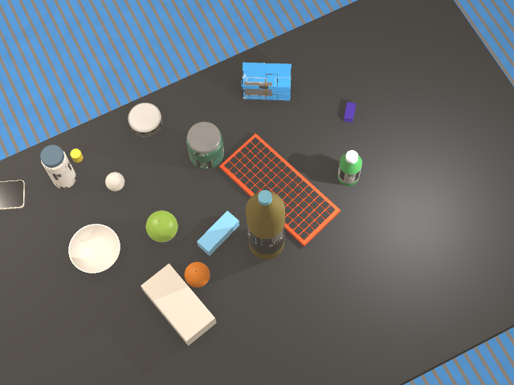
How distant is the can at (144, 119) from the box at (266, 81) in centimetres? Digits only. 33
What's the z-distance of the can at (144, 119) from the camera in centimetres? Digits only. 235
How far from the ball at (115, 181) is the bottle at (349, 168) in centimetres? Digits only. 58
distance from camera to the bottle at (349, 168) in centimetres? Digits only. 222
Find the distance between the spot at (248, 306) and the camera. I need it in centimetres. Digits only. 220
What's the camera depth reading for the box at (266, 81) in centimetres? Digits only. 234
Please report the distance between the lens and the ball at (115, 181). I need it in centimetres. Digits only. 228
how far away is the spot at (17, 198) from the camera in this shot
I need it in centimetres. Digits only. 230
